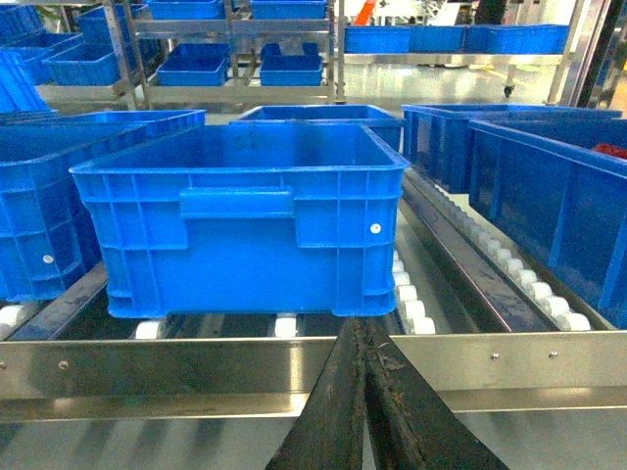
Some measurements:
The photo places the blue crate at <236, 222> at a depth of 0.38 meters.
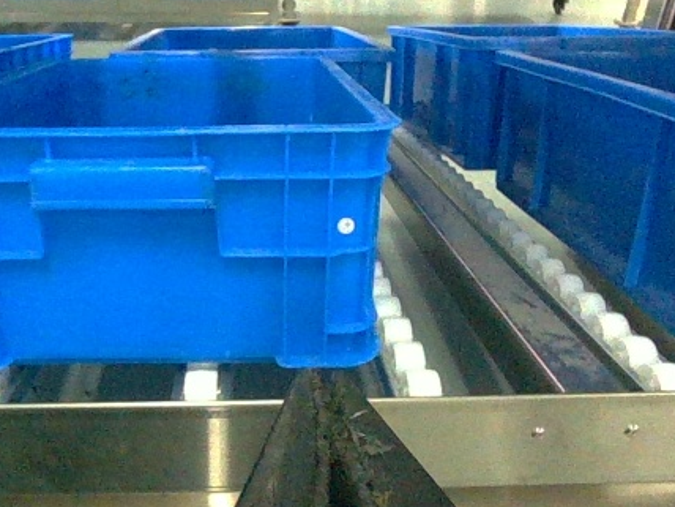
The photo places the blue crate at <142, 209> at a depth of 0.37 meters.
